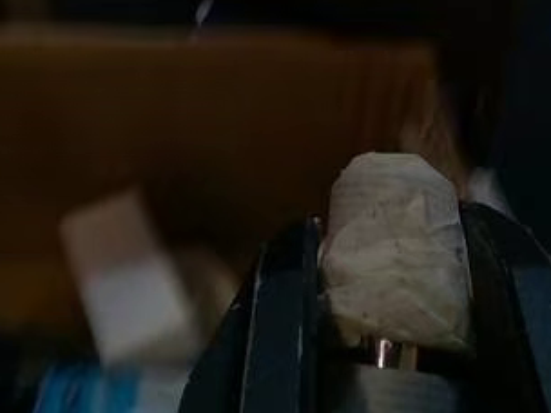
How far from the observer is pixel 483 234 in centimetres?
9.3

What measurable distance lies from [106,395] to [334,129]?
176mm

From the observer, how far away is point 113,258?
16.23 inches

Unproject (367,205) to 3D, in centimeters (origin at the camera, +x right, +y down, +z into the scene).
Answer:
(1.2, 0.0, 9.9)

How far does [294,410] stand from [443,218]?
0.121 feet

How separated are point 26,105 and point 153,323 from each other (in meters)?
0.126

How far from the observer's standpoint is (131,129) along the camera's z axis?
0.389 m

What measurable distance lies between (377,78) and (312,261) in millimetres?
290

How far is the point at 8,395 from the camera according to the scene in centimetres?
37.8

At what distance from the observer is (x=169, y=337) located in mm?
384

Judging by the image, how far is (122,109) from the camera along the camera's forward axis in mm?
379

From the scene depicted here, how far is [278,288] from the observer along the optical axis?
0.283ft

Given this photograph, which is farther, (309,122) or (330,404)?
(309,122)

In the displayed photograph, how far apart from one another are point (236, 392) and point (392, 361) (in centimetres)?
1.9

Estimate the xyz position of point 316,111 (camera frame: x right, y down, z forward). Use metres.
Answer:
(0.022, -0.050, 0.382)

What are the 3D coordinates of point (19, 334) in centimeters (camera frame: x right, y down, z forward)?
(-14.7, 7.3, 44.7)

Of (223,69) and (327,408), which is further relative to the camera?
(223,69)

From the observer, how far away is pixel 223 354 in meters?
0.081

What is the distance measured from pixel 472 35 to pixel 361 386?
316 mm

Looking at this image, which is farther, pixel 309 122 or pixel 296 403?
pixel 309 122

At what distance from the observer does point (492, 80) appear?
0.372 m
